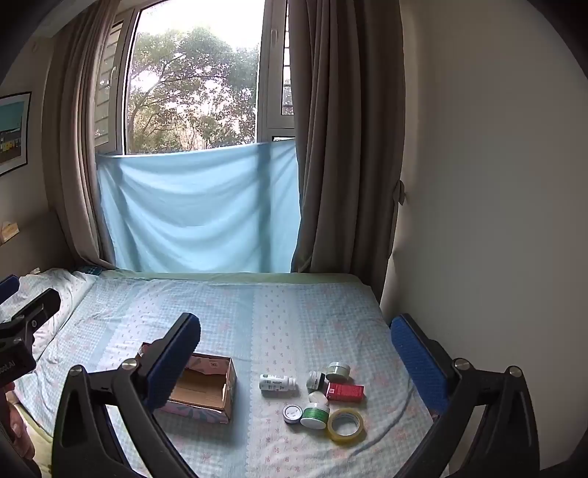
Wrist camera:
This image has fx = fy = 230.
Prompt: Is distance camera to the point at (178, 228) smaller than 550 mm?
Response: No

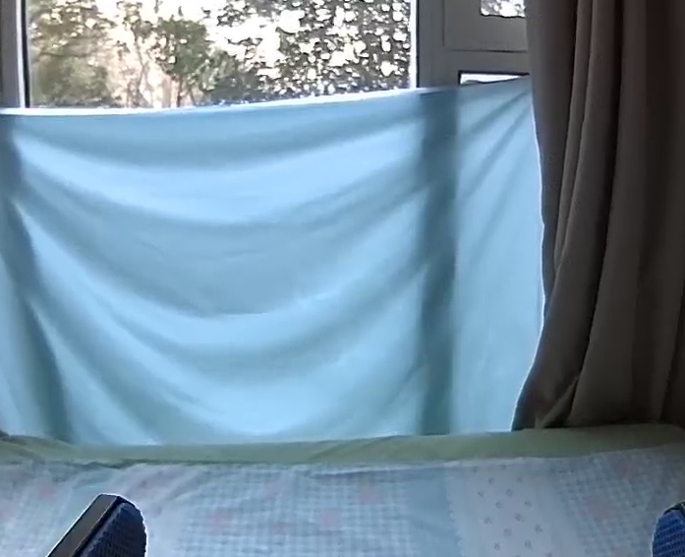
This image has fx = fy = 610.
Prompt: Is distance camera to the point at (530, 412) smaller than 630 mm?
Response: No

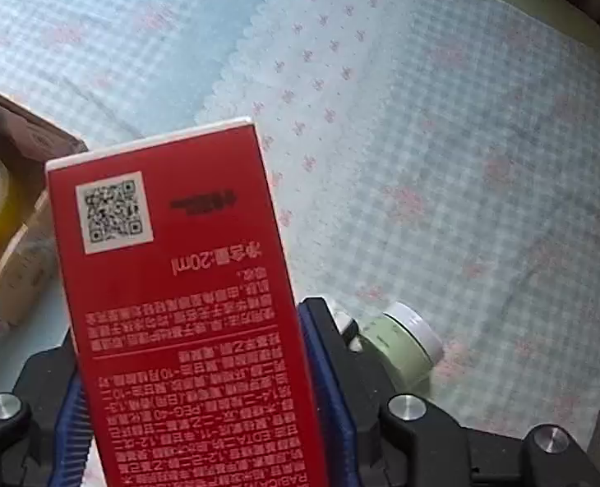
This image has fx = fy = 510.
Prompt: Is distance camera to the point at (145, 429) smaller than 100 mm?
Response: Yes

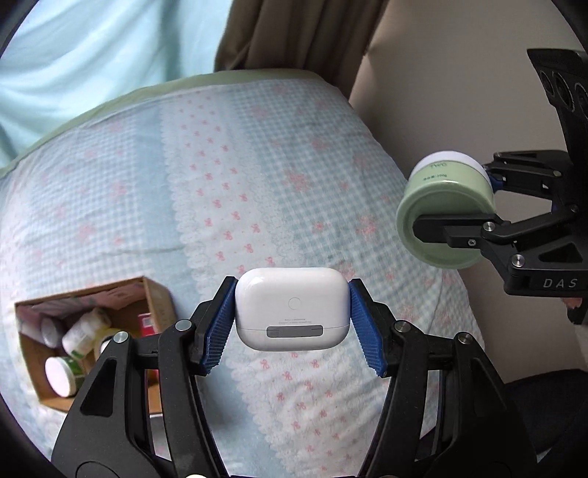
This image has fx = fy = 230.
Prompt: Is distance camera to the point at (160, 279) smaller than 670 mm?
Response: Yes

